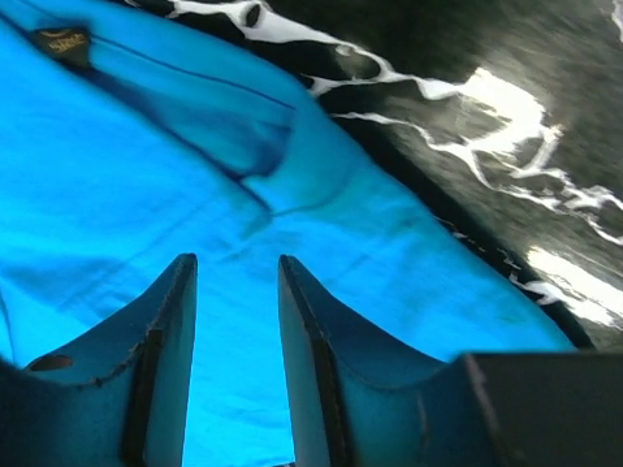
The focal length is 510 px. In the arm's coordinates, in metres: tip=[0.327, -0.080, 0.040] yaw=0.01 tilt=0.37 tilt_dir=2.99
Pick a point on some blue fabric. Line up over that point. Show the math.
Blue fabric: at (18, 194)
Where the gripper would land: (263, 207)
Error right in the image ≈ -0.098 m
Error up in the image ≈ -0.022 m (measured parallel to the ground, though from here the point appears above the landing spot)
Image right, in the arm's axes = (cos(yaw), sin(yaw)) = (cos(0.01), sin(0.01)) = (1.000, 0.010)
Image up, in the arm's axes = (-sin(yaw), cos(yaw)) = (-0.010, 1.000)
Move = error right · image right + error up · image up = -0.098 · (1.000, 0.010) + (-0.022) · (-0.010, 1.000) = (-0.098, -0.023) m
New position = tip + move = (0.327, -0.080) + (-0.098, -0.023) = (0.229, -0.103) m
Distance to move = √((-0.098)² + (-0.023)²) = 0.101 m
Lined up before the move (within 0.02 m)? 0.101 ≥ 0.02, so no
